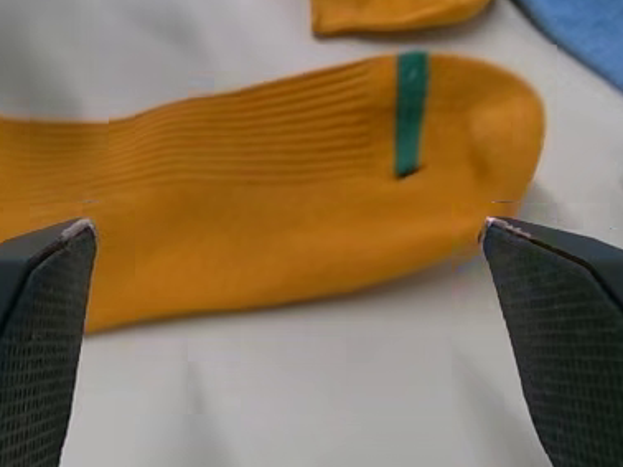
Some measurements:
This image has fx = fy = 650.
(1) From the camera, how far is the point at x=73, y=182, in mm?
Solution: 186
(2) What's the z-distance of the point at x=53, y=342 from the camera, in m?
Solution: 0.079
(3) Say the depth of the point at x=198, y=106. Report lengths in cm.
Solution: 20.8
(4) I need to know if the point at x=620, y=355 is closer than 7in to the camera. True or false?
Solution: true
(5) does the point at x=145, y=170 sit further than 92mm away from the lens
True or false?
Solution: true
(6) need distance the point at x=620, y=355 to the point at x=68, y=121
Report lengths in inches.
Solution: 7.1
